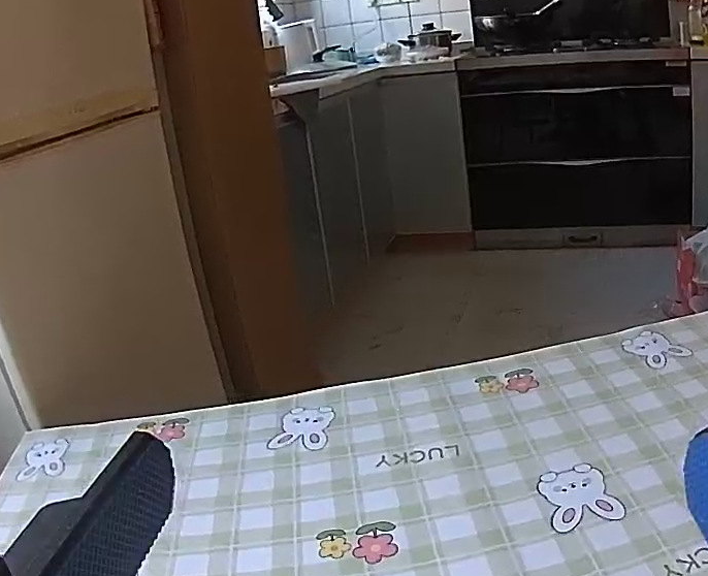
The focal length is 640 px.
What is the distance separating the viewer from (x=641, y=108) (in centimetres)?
218.0

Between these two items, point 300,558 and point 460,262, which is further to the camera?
point 460,262

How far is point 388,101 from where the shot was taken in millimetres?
2479

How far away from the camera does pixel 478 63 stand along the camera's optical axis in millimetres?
2303

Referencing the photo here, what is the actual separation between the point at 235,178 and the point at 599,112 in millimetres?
1569

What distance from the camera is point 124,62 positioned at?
1.033 metres

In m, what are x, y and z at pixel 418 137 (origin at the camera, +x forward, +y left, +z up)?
(2.511, -0.256, 0.606)

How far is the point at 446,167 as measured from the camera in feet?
8.310

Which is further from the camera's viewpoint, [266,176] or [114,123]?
[266,176]

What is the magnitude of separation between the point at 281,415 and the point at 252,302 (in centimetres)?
60.5

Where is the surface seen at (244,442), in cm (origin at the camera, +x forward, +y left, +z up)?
(77.5, 14.0, -19.3)

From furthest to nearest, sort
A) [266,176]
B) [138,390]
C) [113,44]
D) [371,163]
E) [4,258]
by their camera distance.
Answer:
[371,163] > [266,176] > [138,390] > [113,44] > [4,258]

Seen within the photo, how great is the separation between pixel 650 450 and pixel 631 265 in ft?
5.960

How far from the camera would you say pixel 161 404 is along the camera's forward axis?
116.4 centimetres

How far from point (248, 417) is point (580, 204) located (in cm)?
197.9

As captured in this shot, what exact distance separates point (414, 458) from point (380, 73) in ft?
6.488

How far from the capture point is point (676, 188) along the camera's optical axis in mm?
2261

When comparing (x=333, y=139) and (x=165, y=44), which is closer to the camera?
(x=165, y=44)

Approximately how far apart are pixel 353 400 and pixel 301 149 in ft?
3.771

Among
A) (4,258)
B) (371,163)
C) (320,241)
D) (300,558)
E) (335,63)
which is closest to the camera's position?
(300,558)

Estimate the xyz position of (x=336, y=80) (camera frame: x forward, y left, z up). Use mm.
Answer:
(1971, 63, 665)

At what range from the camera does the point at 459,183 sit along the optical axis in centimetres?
254.5

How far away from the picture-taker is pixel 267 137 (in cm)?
142.9
